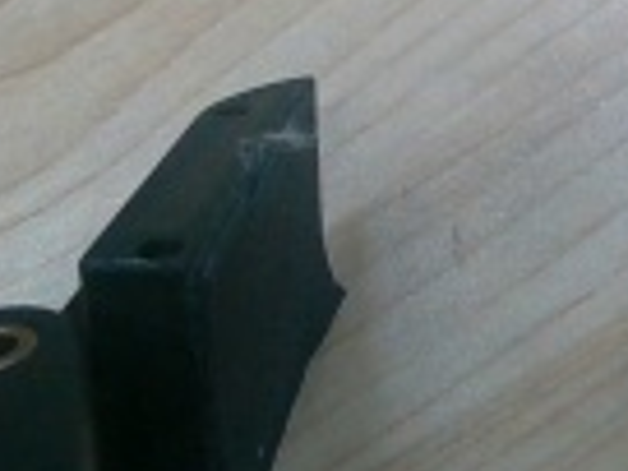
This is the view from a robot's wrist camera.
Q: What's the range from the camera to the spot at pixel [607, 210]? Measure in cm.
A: 10.8 cm
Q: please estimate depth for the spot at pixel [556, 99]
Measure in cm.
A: 11.5 cm
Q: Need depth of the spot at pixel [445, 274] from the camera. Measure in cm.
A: 10.9 cm
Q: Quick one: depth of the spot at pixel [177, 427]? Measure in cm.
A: 7.4 cm
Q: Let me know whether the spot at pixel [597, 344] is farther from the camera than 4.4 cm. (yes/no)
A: yes
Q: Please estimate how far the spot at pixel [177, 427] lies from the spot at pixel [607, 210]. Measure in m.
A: 0.056 m
